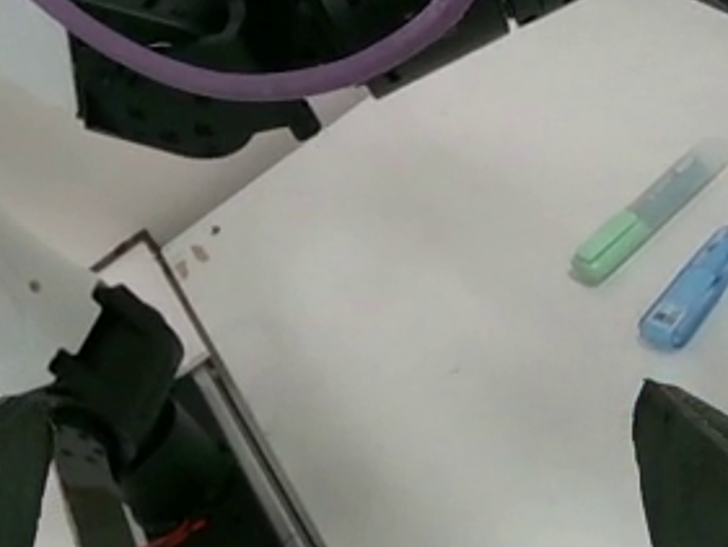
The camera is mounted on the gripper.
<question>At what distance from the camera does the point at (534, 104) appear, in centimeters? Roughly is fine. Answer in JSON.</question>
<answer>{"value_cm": 74}</answer>
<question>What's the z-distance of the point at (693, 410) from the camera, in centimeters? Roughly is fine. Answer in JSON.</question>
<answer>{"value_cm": 13}</answer>
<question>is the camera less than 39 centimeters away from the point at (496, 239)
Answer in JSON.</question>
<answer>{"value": false}</answer>
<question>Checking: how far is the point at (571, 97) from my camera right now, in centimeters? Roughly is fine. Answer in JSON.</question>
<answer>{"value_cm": 72}</answer>
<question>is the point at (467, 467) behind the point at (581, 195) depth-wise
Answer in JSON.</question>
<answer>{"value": false}</answer>
